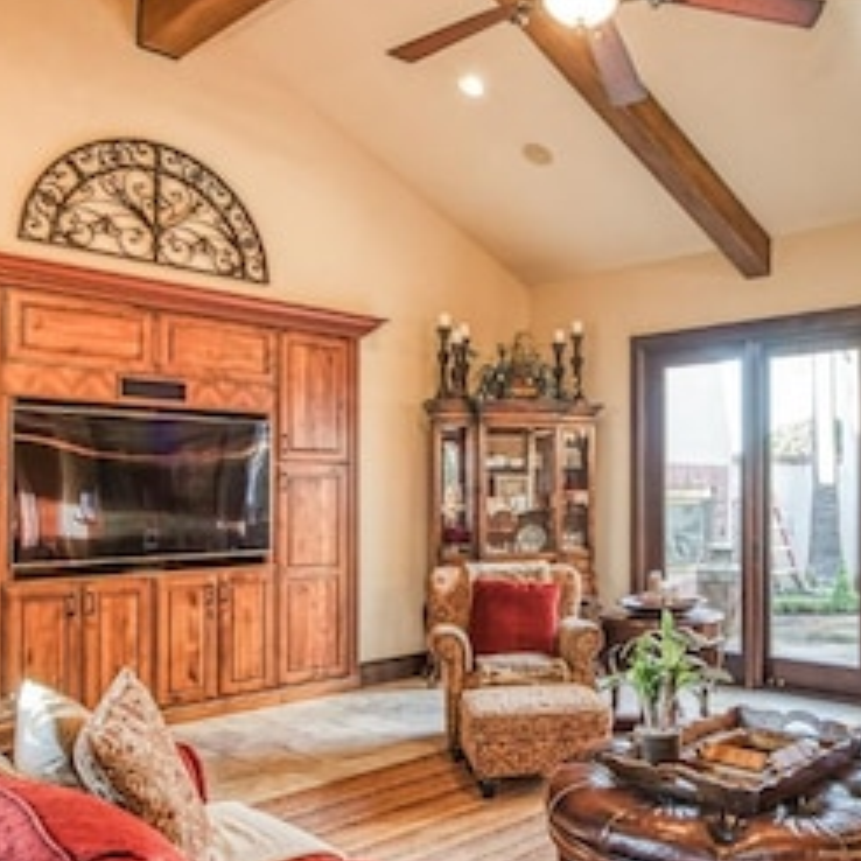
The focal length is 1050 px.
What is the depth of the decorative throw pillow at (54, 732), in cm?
231.1
